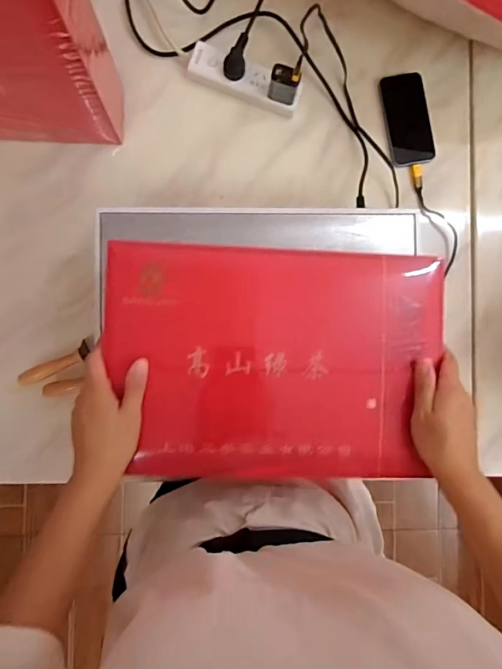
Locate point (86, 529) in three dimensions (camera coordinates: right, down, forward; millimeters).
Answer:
(-145, 172, 378)

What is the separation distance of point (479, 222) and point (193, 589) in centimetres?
68.5

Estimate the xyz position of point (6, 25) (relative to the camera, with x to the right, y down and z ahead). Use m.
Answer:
(-0.299, -0.379, 0.526)

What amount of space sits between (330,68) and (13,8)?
442 millimetres

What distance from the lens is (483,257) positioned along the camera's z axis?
0.703 m

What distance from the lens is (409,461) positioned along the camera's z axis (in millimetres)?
452

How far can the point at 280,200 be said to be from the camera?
2.302 feet

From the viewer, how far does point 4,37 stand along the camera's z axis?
53.8 centimetres

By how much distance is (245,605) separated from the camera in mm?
281

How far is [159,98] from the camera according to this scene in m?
0.669

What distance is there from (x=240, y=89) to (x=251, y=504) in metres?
0.598

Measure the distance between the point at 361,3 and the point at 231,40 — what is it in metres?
0.226

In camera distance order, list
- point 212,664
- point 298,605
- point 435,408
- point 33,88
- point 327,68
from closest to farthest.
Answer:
point 212,664, point 298,605, point 435,408, point 33,88, point 327,68

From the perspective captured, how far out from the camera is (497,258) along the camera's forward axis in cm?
70.2

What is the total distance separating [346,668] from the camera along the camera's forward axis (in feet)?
0.782

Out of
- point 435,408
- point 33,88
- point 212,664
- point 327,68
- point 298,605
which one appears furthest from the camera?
point 327,68

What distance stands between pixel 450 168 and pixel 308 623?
27.19 inches

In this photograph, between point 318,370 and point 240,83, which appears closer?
point 318,370

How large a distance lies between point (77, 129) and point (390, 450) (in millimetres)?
669

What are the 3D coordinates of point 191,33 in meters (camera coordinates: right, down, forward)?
(-0.095, -0.479, 0.681)

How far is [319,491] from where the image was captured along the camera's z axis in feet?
1.665

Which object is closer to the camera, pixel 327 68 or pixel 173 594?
pixel 173 594

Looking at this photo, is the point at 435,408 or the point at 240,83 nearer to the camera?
the point at 435,408
